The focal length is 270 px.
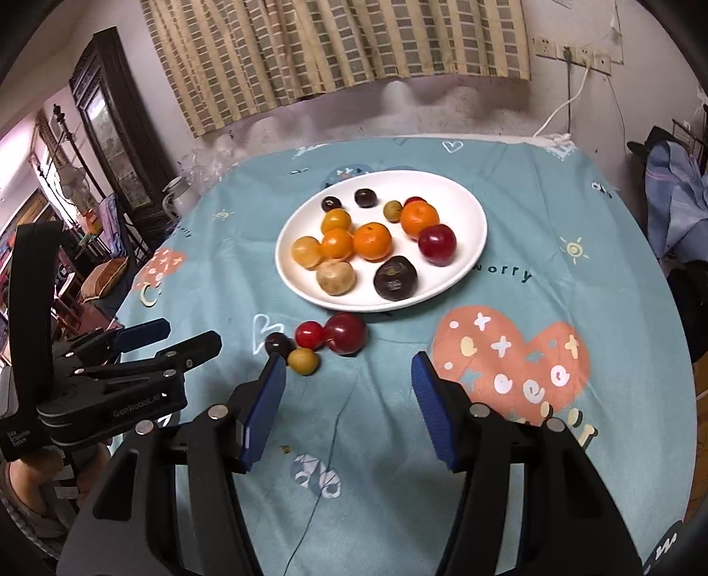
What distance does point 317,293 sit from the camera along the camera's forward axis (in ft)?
0.95

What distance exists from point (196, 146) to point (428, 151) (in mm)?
1337

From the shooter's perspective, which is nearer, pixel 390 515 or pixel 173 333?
pixel 390 515

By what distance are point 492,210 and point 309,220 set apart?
0.25 m

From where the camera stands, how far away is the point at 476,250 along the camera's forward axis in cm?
24.9

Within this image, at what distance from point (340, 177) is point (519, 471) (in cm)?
48.0

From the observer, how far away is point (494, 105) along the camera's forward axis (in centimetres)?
73.2

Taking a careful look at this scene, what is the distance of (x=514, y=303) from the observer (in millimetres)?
231

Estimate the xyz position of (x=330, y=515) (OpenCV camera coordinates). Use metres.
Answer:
(-0.017, 0.177, 0.156)

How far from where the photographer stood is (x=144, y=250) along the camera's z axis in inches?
67.95

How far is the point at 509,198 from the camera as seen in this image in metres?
0.32

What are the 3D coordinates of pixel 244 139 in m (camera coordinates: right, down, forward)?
(-0.528, -0.721, 1.098)

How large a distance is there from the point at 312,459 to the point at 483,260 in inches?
10.26

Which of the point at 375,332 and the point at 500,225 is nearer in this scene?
the point at 375,332

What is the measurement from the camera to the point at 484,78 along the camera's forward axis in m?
0.66

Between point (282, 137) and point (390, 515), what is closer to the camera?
point (390, 515)

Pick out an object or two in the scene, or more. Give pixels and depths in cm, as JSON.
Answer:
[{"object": "white oval plate", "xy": [468, 207], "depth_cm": 30.3}, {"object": "small yellow fruit", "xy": [303, 361], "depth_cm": 23.5}, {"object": "small red tomato", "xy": [309, 334], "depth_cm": 24.9}, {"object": "dark plum", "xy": [278, 342], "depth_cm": 25.0}, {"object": "red plum", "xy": [346, 332], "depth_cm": 23.3}]

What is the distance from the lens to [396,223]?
13.59 inches
